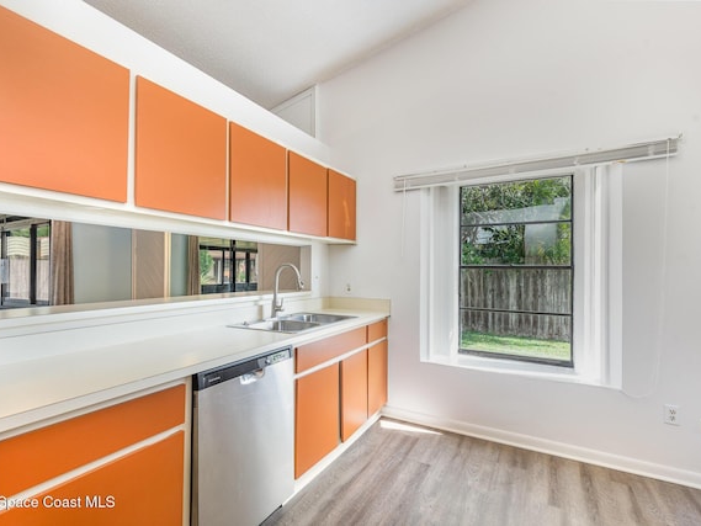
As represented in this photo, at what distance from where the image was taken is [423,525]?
171cm

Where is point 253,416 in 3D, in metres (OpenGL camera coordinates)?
(-0.44, -0.69, -1.54)

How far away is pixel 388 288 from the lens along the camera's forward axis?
9.74 ft

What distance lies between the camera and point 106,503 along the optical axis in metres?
1.03

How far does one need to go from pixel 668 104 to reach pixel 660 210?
63 cm

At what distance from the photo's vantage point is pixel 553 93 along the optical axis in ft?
7.96

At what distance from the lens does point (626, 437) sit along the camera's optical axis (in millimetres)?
2203

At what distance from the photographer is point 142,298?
1.86 metres

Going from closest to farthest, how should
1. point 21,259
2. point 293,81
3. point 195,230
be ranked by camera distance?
1. point 21,259
2. point 195,230
3. point 293,81

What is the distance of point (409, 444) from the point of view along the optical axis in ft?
8.15

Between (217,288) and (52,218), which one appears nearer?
(52,218)

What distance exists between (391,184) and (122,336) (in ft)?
7.30

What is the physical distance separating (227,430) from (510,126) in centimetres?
263

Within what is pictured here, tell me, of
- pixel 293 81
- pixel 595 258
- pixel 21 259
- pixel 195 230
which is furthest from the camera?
pixel 293 81

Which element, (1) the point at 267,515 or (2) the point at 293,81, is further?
(2) the point at 293,81

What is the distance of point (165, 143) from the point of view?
1.55m

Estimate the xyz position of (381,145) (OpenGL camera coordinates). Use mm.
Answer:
(262, 1016, -3032)

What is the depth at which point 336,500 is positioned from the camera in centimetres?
186

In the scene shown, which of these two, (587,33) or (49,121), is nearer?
(49,121)

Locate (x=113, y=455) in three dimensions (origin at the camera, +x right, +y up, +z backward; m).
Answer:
(-0.73, -0.60, -1.06)

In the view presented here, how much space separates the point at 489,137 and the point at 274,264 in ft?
6.25

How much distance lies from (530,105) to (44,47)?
106 inches

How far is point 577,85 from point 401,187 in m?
1.34
